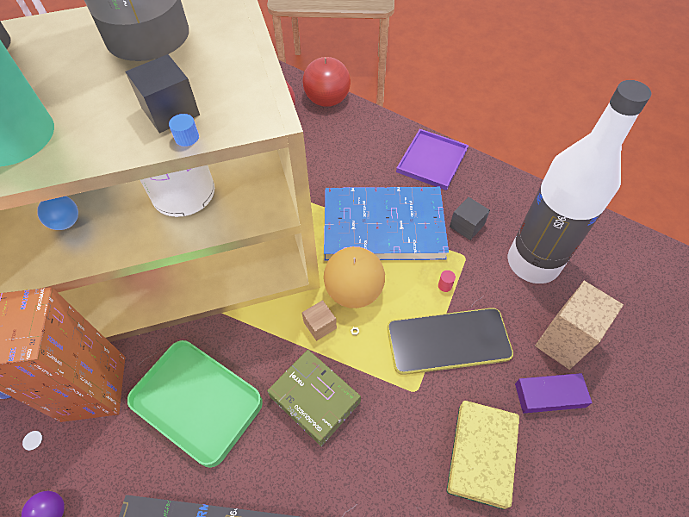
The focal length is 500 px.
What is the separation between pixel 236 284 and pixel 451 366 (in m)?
0.306

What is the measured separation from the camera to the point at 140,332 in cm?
66.6

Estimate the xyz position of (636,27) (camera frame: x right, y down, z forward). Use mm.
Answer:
(1385, -1098, 2390)

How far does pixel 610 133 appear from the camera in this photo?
1.631ft

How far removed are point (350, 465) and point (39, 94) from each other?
508mm

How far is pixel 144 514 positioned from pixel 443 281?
44.5cm

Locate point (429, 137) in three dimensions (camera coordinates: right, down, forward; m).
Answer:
(0.144, -0.205, 0.851)

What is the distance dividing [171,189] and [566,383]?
1.670 feet

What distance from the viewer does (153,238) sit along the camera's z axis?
0.565 m

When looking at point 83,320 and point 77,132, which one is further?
point 83,320

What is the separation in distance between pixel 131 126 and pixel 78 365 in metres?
0.257

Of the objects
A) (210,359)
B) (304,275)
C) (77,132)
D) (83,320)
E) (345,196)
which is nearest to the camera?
(77,132)

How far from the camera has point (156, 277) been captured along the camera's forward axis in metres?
0.699

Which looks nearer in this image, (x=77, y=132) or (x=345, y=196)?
(x=77, y=132)

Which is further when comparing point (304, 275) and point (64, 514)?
point (304, 275)

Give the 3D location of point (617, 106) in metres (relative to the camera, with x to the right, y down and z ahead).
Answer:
(0.257, -0.143, 0.474)

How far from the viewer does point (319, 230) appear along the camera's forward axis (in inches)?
29.76

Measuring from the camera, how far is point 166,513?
1.742 ft

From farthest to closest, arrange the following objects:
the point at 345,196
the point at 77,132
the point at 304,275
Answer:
the point at 345,196 → the point at 304,275 → the point at 77,132

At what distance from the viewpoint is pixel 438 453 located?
0.586 m

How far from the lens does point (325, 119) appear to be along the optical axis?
2.893 feet

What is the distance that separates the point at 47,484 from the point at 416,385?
0.443 m

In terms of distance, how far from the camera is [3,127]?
1.348ft
